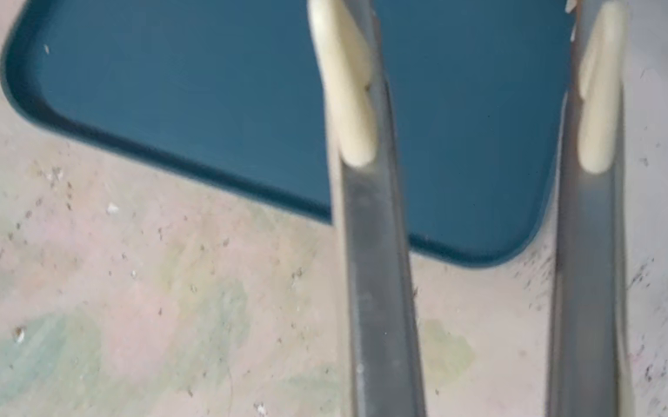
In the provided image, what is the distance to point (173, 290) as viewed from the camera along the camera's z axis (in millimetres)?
308

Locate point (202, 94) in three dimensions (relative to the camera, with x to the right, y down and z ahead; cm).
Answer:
(-6.2, -5.5, 31.8)

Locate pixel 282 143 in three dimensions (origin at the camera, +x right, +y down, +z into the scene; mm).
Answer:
(-23, -31, 310)

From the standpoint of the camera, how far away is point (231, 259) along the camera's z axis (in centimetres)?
30.7

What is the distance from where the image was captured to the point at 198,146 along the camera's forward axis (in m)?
0.314

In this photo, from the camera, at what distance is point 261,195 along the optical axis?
1.008 feet

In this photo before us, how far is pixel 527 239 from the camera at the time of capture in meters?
0.282

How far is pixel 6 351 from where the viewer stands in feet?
1.022

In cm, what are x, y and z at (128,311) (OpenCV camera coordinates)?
(-8.9, 4.3, 30.9)

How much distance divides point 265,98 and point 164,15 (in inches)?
2.64

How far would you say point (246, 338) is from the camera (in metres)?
0.301

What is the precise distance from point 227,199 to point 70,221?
0.071m

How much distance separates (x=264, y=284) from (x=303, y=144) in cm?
6.6

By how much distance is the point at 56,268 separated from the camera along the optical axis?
1.034 feet

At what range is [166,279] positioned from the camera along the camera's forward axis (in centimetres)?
30.9
